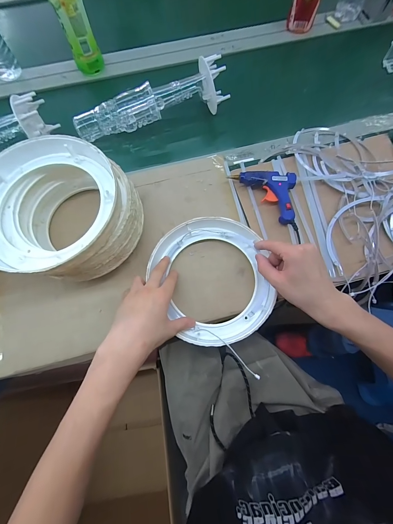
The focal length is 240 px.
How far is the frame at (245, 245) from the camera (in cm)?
40.4
